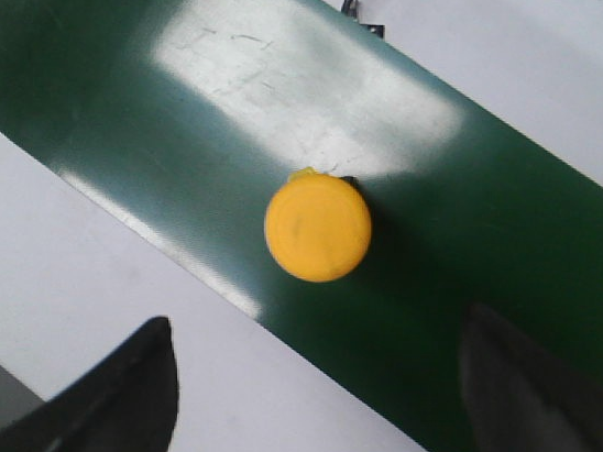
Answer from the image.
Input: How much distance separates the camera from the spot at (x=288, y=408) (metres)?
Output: 0.344
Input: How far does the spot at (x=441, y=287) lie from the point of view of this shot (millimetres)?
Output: 258
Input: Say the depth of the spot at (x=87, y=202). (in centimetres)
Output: 35.4
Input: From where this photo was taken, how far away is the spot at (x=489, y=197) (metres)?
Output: 0.252
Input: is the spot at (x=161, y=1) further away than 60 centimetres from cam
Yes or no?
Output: no
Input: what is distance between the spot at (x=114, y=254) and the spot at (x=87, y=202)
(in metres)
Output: 0.038
